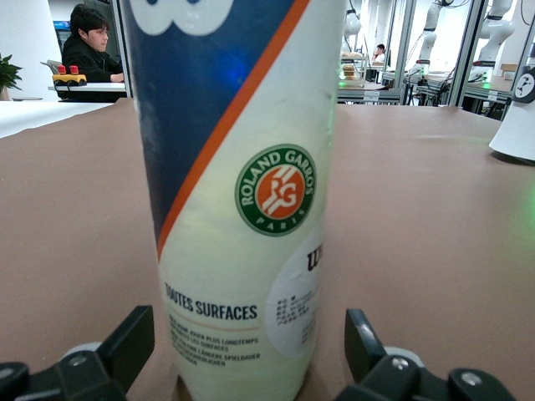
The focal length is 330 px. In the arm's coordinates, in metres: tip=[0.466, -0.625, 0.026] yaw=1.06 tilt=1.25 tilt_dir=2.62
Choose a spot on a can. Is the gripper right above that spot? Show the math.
Can: at (236, 75)
Going straight down, the gripper lands at: (251, 372)
Error right in the picture ≈ 0.001 m
Error up in the picture ≈ -0.031 m (measured in the arm's xy plane; from this camera angle, the point appears above the landing spot)
Picture right, in the arm's axes = (cos(yaw), sin(yaw)) = (cos(1.06), sin(1.06)) = (0.489, 0.872)
Picture up, in the arm's axes = (-sin(yaw), cos(yaw)) = (-0.872, 0.489)
Move = error right · picture right + error up · picture up = 0.001 · (0.489, 0.872) + (-0.031) · (-0.872, 0.489) = (0.028, -0.014) m
New position = tip + move = (0.466, -0.625) + (0.028, -0.014) = (0.494, -0.639) m
Distance to move = √(0.028² + (-0.014)²) = 0.031 m
Lined up (within 0.02 m)? 0.031 ≥ 0.02, so no
